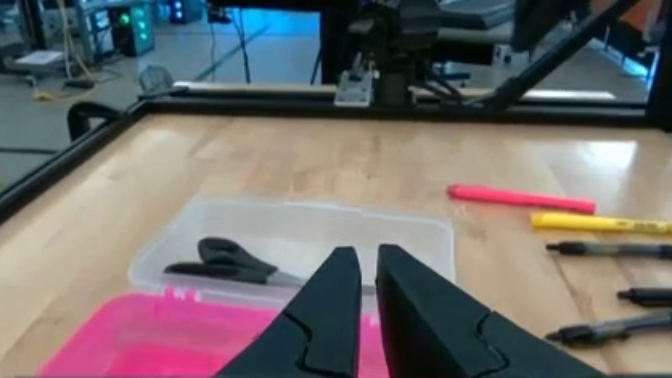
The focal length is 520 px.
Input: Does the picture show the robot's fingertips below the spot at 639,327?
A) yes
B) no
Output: B) no
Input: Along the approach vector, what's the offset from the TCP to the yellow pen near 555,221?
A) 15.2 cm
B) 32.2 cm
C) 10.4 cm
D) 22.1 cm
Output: B) 32.2 cm
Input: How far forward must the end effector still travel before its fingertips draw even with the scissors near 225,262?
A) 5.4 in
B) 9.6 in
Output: B) 9.6 in
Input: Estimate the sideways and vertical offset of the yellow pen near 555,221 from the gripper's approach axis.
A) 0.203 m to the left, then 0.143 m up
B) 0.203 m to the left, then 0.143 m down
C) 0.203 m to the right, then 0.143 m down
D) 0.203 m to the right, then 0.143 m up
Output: C) 0.203 m to the right, then 0.143 m down
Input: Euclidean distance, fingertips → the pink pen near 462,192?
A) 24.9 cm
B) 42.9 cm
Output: B) 42.9 cm
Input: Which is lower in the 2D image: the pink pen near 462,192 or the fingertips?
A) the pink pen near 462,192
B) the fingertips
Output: B) the fingertips
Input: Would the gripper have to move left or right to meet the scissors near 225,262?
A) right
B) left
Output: B) left
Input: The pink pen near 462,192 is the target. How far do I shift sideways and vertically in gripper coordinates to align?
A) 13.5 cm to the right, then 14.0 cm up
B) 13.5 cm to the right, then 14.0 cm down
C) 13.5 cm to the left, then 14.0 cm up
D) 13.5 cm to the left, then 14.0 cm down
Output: B) 13.5 cm to the right, then 14.0 cm down
